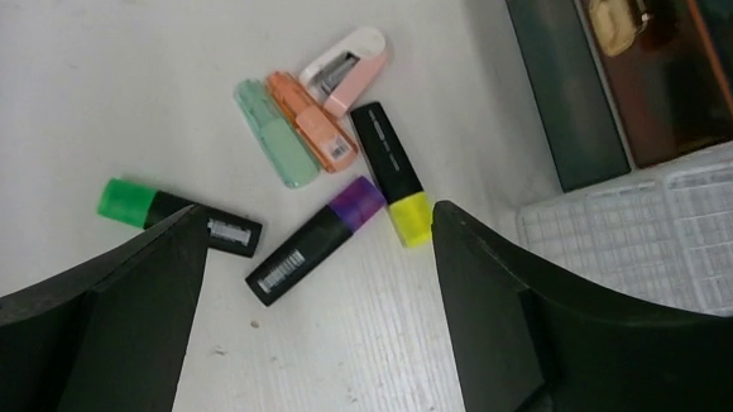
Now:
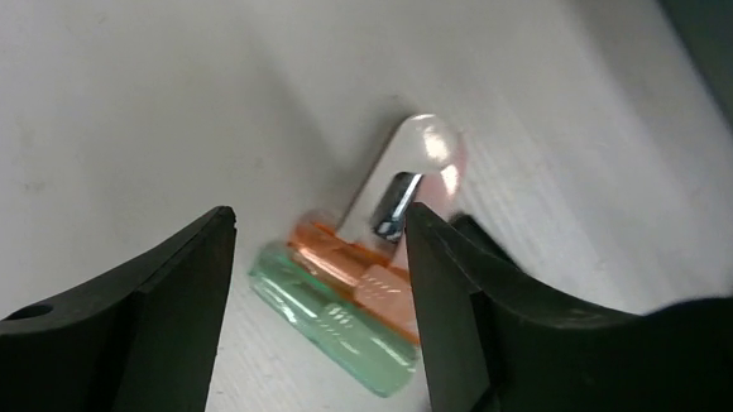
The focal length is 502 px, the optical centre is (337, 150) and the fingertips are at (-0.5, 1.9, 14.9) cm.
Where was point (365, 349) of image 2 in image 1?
[291, 154]
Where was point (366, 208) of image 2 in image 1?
[318, 66]
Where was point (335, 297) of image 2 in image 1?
[283, 116]
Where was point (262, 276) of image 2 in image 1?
[242, 90]
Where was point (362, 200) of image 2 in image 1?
[317, 61]
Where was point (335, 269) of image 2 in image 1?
[288, 101]
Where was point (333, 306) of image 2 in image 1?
[279, 121]
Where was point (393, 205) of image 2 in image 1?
[336, 68]
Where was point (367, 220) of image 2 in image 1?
[315, 74]
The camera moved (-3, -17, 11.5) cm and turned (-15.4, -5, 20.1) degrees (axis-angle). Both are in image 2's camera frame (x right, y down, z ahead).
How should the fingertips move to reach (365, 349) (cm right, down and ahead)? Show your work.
In image 1: (291, 154)
Lens distortion: small
Corrected for the turn = (291, 154) rotated by (15.4, 5, -20.1) degrees = (314, 28)
Shift in y = 28 − 349 = -321 px
Pixels from centre = 28 − 150 = -122 px
Depth = (focal length × move down − pixels from centre × move ahead) ÷ shift = (502 × (-17) − (-122) × 11.5) ÷ (-321) = (-8534 − (-1403)) ÷ (-321) = -7131 ÷ (-321) = 22.2 cm
Right of the camera = (x − centre x) × depth ÷ focal length = (365 − 337) × 22.2 ÷ 502 = 1.2 cm
Down from the camera = (y − centre y) × depth ÷ focal length = (349 − 150) × 22.2 ÷ 502 = 8.8 cm
Offset = (right, down, depth) − fingertips = (1.2, 8.8, 22.2) − (-0.5, 1.9, 14.9) = (1.7, 6.9, 7.3) cm
Between the fingers? no
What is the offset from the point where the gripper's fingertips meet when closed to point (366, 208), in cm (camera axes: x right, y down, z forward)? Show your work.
In image 1: (318, 66)
Lens distortion: small
Corrected for the turn = (318, 66) rotated by (15.4, 5, -20.1) degrees = (307, -75)
Shift in y = -75 − 208 = -283 px
Pixels from centre = -75 − 150 = -225 px
Depth = (focal length × move down − pixels from centre × move ahead) ÷ shift = (502 × (-17) − (-225) × 11.5) ÷ (-283) = (-8534 − (-2587.5)) ÷ (-283) = -5946.5 ÷ (-283) = 21.0 cm
Right of the camera = (x − centre x) × depth ÷ focal length = (366 − 337) × 21.0 ÷ 502 = 1.2 cm
Down from the camera = (y − centre y) × depth ÷ focal length = (208 − 150) × 21.0 ÷ 502 = 2.4 cm
Offset = (right, down, depth) − fingertips = (1.2, 2.4, 21.0) − (-0.5, 1.9, 14.9) = (1.7, 0.5, 6.1) cm
Between the fingers? no
